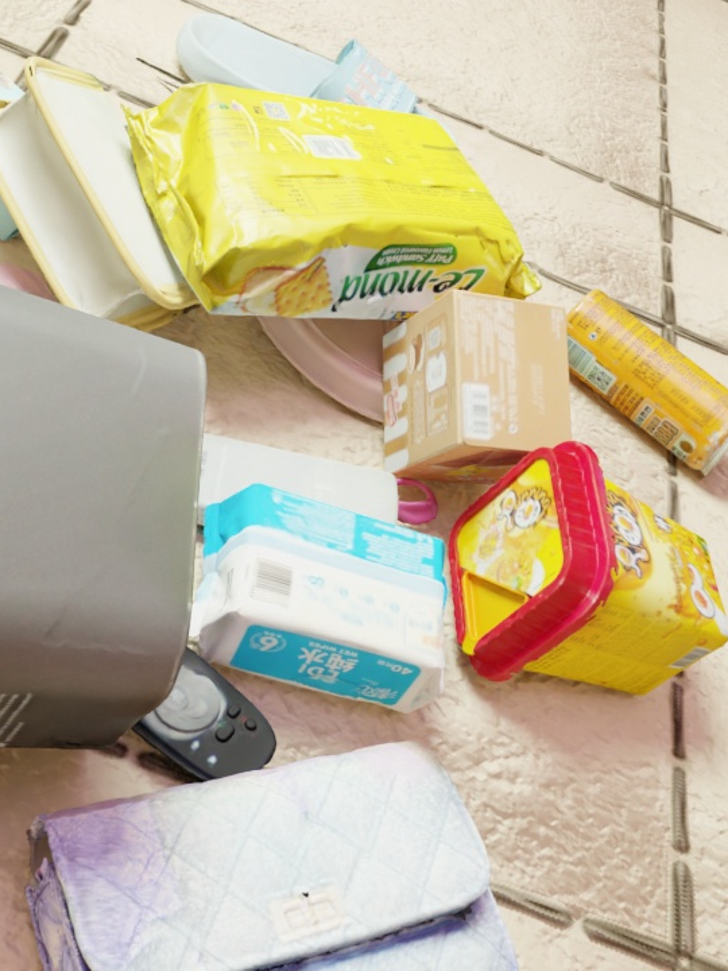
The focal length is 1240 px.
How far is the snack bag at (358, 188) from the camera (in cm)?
76.6
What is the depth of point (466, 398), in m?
0.708
